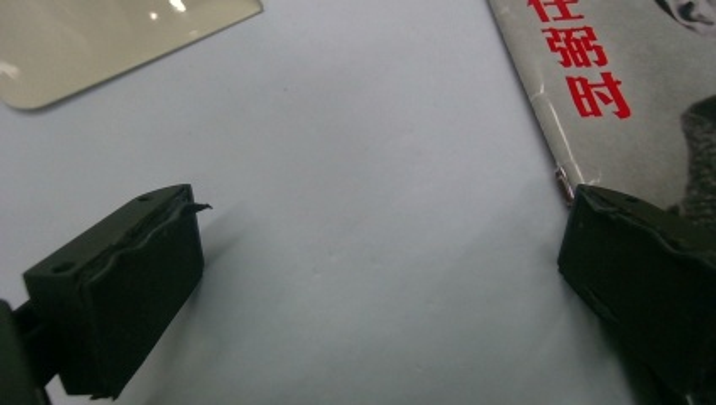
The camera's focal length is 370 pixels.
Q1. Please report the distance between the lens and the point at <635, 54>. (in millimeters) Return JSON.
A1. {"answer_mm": 122}

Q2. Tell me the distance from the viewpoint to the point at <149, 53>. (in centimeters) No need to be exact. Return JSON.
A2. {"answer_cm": 12}

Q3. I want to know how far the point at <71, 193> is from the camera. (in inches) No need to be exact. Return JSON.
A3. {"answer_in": 4}

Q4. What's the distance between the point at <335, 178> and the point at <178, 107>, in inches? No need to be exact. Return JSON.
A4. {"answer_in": 2}

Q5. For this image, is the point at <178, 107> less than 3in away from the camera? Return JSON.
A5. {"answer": false}

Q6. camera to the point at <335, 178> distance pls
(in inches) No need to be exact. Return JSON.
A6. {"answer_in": 4}

